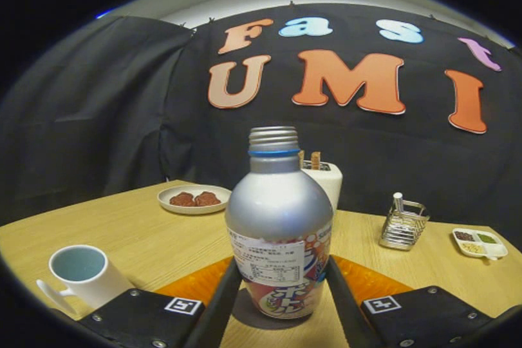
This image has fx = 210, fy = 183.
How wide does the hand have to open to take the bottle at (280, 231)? Approximately 6 cm.
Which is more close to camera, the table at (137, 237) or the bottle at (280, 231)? The bottle is closest.
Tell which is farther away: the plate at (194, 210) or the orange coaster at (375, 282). The plate sits farther back.
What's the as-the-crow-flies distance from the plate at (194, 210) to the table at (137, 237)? It's about 17 cm.
